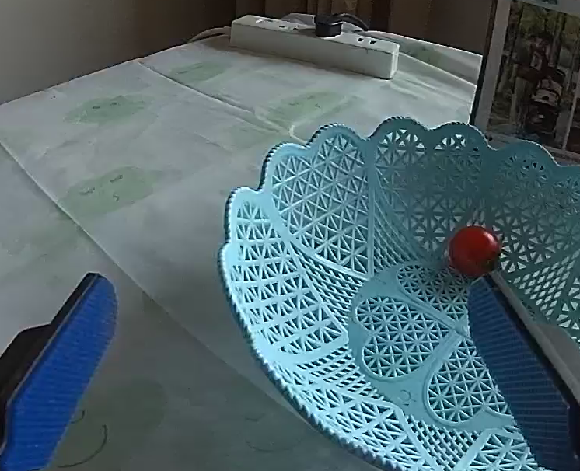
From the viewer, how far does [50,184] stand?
0.895 ft

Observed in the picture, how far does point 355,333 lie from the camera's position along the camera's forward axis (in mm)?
208

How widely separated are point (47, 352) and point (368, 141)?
0.203 meters

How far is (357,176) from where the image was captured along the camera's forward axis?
249 mm

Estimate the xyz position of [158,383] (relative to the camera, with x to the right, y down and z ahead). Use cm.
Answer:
(-5.2, 6.1, 18.1)

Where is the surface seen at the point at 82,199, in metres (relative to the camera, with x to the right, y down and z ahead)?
(-0.123, -0.018, 0.265)

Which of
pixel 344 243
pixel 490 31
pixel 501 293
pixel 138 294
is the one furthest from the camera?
pixel 490 31

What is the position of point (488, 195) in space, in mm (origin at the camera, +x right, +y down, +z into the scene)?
(114, -20, 258)

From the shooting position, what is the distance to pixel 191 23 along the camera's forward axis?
0.804m

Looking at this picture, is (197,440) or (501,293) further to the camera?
(197,440)

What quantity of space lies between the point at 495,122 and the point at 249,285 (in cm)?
26.4

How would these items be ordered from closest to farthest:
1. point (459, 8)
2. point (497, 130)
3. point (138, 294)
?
point (138, 294) < point (497, 130) < point (459, 8)

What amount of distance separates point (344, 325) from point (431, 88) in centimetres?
32.6

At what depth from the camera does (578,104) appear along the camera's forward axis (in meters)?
0.317

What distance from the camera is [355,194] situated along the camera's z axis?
0.248 m

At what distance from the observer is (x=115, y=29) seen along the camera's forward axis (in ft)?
2.290

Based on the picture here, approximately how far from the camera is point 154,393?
177 mm

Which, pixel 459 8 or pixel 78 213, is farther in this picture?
pixel 459 8

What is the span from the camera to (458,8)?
748mm

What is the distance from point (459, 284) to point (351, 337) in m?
0.068

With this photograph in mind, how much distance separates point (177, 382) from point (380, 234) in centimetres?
12.9

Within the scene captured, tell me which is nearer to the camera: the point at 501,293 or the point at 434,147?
the point at 501,293

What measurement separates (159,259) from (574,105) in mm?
321
